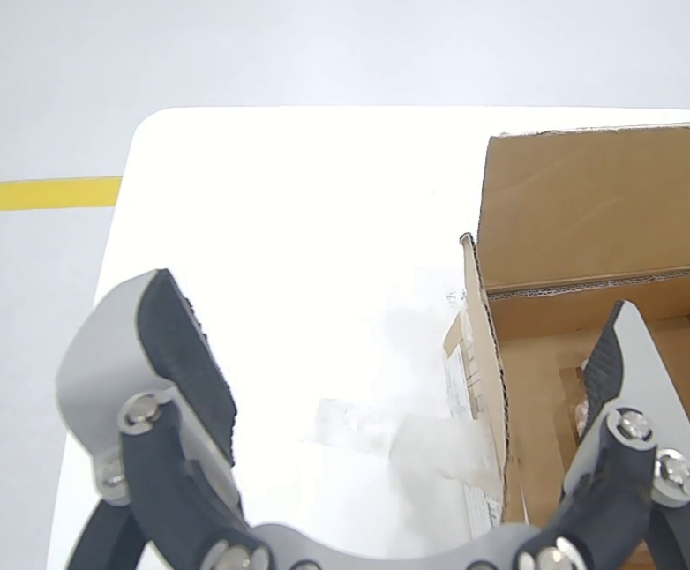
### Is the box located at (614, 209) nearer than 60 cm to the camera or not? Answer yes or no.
yes

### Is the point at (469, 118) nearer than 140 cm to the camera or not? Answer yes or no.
yes

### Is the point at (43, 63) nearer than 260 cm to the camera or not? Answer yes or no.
yes

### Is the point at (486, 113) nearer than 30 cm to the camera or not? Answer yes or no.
no

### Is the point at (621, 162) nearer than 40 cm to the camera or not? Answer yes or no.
yes

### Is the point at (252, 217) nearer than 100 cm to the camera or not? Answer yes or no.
yes

